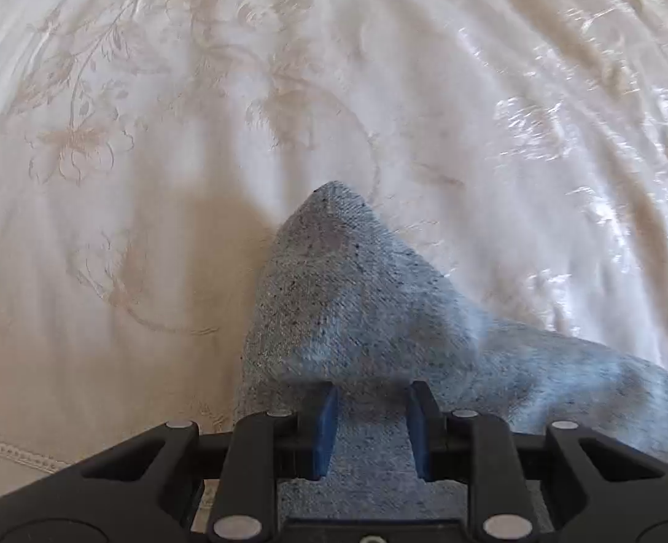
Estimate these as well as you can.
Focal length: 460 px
[INFO] depth excess of point (1, 262) over point (565, 395): 4 cm.
[INFO] point (369, 322) depth: 15 cm.
[INFO] distance from camera to point (634, 196): 24 cm.
[INFO] direct distance point (1, 262)–point (365, 353): 19 cm.
[INFO] point (565, 395) distance from point (634, 196): 16 cm.
[INFO] point (621, 247) → point (150, 422) length: 25 cm.
